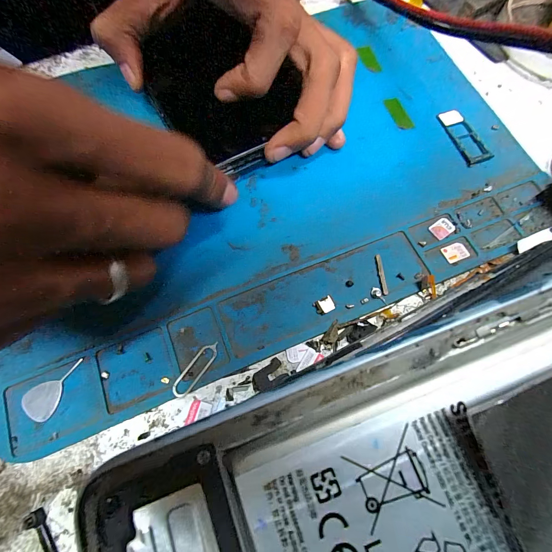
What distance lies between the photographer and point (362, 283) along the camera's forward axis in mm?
136

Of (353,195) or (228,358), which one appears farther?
(353,195)

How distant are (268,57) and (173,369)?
13.5 centimetres

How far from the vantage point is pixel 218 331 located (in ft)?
0.415

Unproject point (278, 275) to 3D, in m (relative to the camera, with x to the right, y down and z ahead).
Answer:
(0.001, 0.000, 0.135)

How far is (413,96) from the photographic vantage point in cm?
17.4

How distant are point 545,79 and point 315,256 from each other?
202mm

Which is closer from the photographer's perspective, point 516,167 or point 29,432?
point 29,432

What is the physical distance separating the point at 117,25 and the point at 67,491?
20.8 centimetres

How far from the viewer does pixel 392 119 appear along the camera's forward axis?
170 mm

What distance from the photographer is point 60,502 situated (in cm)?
10.7

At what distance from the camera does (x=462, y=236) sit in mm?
145

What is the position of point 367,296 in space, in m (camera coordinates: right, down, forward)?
(0.043, 0.010, 0.133)

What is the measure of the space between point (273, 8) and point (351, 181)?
83 millimetres

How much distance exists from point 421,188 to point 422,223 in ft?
0.072

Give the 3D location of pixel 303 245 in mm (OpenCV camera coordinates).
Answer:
(14, -15, 142)

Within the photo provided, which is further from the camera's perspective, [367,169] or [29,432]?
[367,169]

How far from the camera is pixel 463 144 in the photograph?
6.49 inches

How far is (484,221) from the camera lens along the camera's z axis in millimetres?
149

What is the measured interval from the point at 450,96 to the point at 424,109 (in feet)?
0.066

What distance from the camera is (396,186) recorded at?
0.157 m
